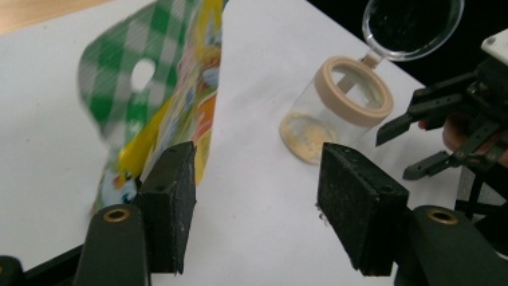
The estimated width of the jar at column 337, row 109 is 7.3 centimetres.
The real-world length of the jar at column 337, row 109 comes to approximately 11.8 centimetres.
